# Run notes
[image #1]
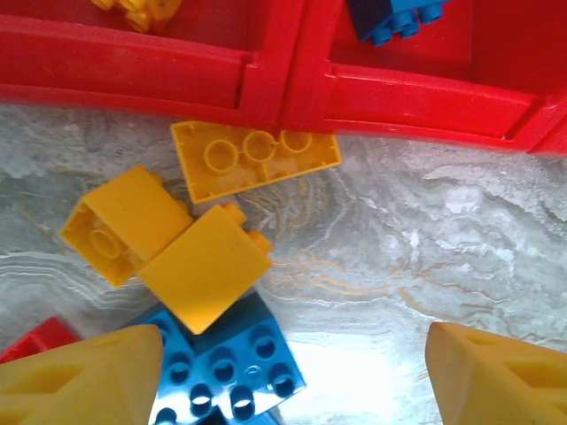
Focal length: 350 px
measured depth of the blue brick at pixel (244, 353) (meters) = 0.133
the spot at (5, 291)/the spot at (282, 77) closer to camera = spot at (282, 77)
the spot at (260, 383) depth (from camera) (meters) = 0.131
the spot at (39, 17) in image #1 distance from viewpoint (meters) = 0.138
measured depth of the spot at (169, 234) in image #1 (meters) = 0.133
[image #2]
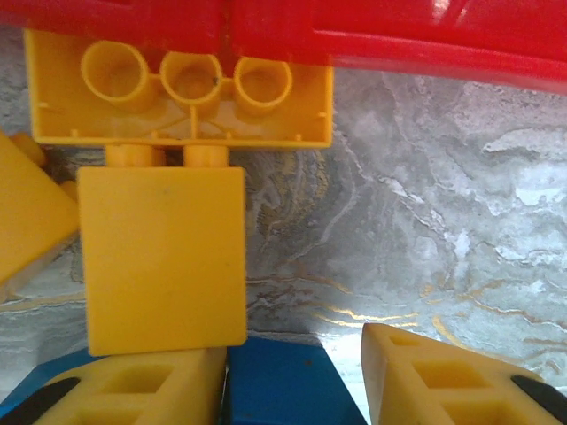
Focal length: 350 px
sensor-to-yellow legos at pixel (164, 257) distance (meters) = 0.069
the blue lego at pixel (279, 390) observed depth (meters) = 0.080
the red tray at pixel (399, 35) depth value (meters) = 0.068
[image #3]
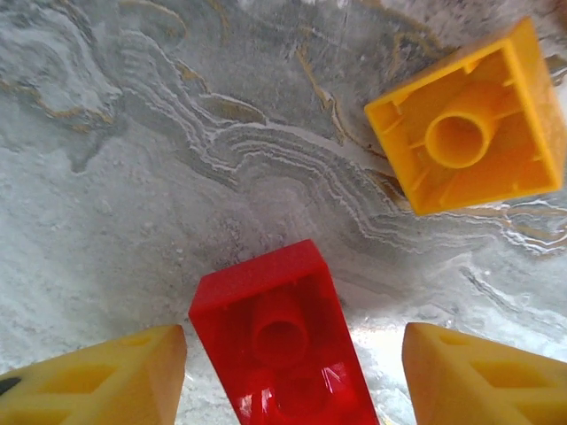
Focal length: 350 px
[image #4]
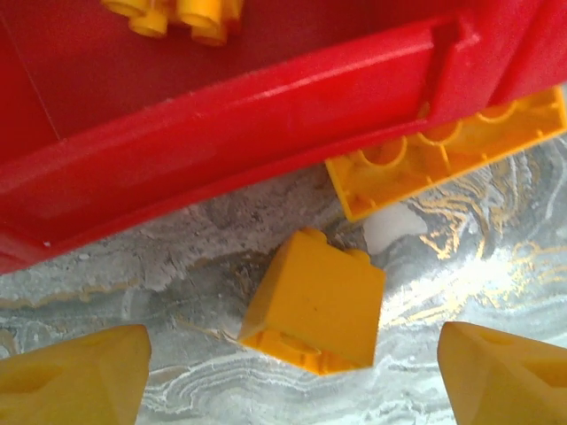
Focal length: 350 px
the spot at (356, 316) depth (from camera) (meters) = 0.094
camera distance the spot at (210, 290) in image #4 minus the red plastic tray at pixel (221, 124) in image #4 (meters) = 0.052
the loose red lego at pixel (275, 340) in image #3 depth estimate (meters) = 0.078
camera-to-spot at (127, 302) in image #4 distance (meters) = 0.115
